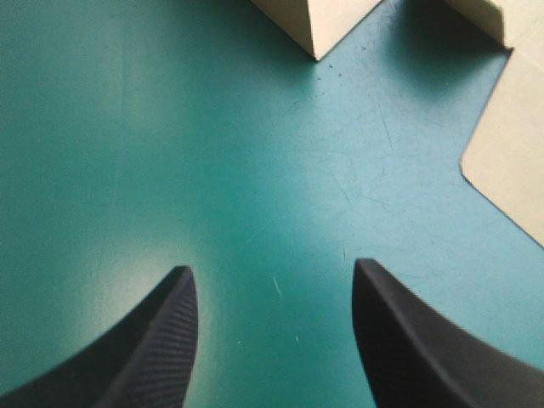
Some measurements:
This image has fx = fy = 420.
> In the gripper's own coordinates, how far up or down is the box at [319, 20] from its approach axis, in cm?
up by 7 centimetres
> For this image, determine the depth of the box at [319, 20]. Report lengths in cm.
30 centimetres
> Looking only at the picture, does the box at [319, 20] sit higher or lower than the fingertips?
higher
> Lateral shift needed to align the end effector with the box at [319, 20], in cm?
right by 4 centimetres
